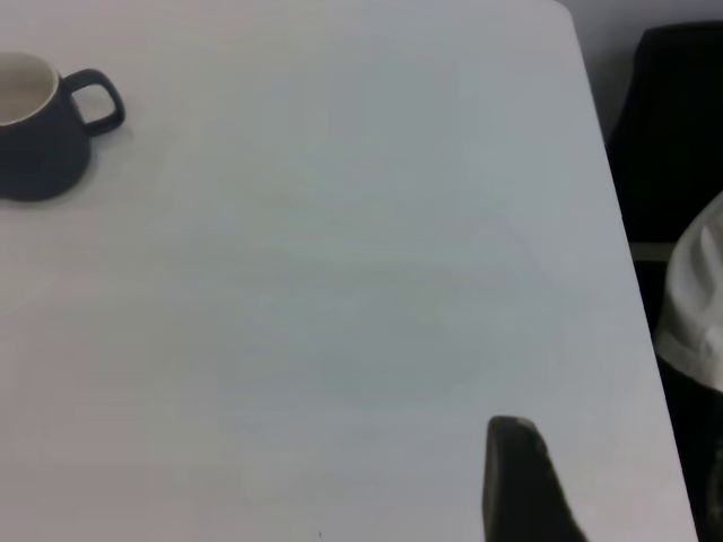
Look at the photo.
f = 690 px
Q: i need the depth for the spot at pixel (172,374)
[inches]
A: ~19.2 inches
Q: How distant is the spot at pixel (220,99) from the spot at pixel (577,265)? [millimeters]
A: ~345 millimeters
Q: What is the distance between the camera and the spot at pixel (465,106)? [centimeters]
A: ~64.5 centimeters
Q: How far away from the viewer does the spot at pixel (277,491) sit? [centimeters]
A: ~45.1 centimeters
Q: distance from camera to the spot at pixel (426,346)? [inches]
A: ~20.2 inches
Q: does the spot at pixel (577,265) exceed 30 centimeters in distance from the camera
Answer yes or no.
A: yes
